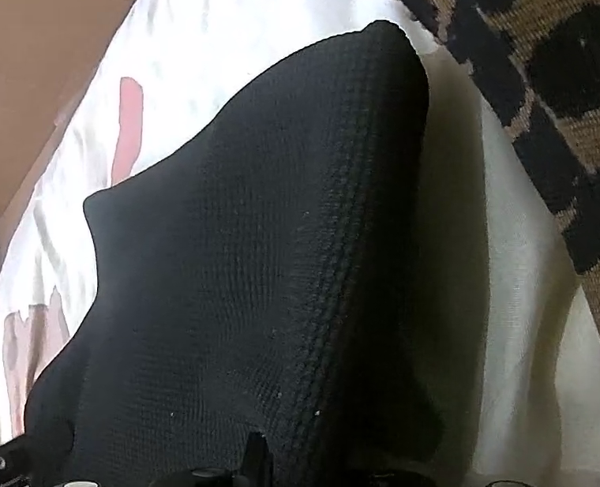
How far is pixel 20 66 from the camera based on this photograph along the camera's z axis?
46.7cm

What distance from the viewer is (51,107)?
1.758ft

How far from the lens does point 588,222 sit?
87 mm

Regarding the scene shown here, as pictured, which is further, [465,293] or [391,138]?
[465,293]

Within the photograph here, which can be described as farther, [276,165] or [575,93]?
[276,165]

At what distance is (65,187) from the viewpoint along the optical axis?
0.415m

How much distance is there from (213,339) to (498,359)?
0.076 m

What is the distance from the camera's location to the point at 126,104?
13.28 inches

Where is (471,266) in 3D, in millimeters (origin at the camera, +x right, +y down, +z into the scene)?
(42, 5, 137)

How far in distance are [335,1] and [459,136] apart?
0.256ft

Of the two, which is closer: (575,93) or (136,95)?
(575,93)

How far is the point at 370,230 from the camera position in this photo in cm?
11.2

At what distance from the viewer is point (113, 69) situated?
1.192 feet

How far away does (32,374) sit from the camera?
45.0cm

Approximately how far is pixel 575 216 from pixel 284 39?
0.152m

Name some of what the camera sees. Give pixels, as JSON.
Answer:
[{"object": "black cloth", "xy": [253, 262]}]

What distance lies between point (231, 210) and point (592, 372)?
99 mm

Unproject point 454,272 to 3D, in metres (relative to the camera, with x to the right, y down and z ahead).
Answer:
(0.039, 0.007, 0.141)
